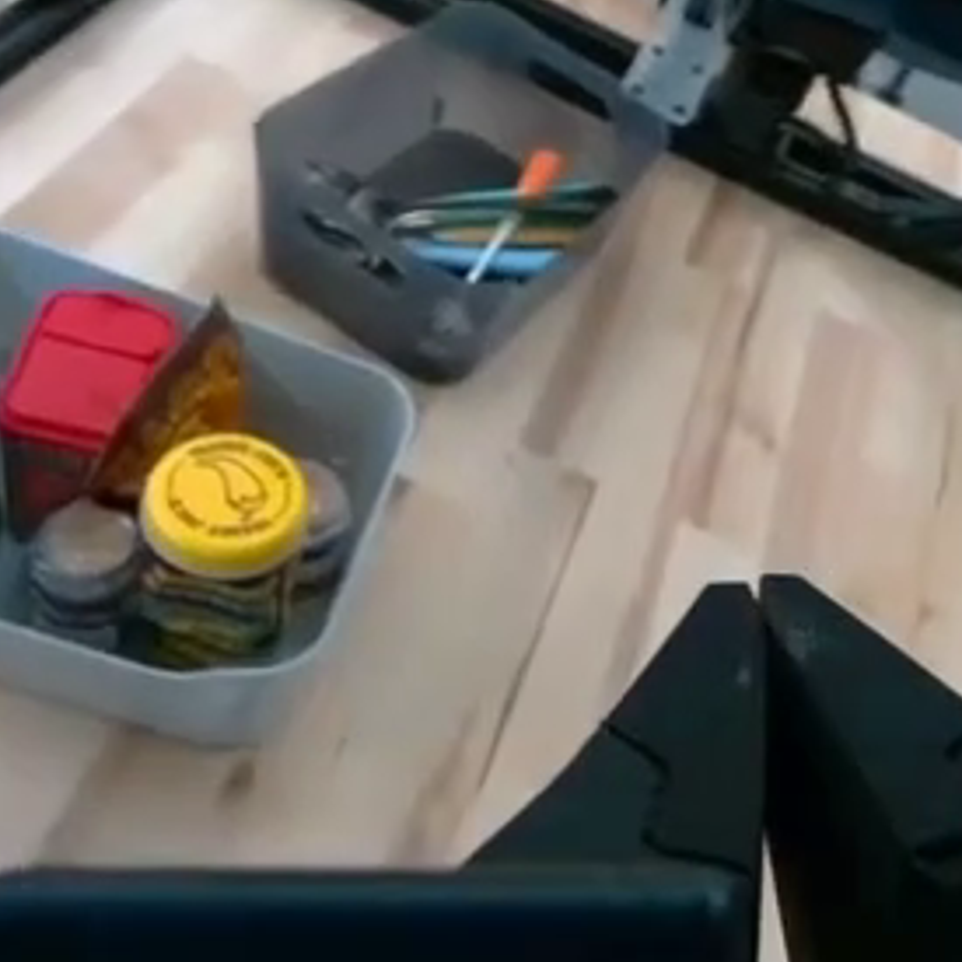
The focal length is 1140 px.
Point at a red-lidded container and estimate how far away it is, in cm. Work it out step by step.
Pixel: (103, 334)
Edges: (4, 490), (126, 298)
Size in pixels = sqrt((126 - 4)^2 + (490 - 298)^2) = 227 px
Real size ≈ 7.9 cm
Distance from the camera = focal length * real size / size in pixels = 1140 * 7.9 / 227 = 39.7 cm
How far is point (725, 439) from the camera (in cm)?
60.3
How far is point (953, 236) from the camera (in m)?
0.74
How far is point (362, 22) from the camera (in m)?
0.71
